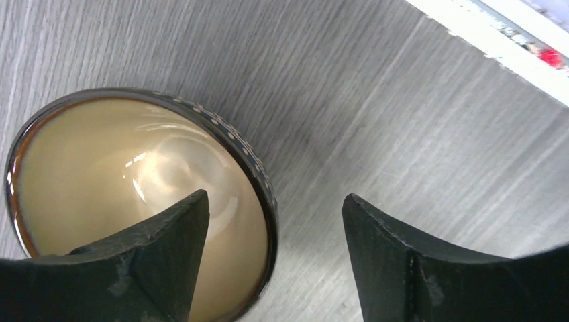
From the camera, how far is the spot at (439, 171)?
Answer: 0.152 meters
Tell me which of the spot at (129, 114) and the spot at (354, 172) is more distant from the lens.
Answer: the spot at (354, 172)
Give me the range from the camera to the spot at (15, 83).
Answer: 0.165 meters
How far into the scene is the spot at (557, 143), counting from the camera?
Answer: 0.141 meters
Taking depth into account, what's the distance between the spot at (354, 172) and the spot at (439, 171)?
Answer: 0.044 meters
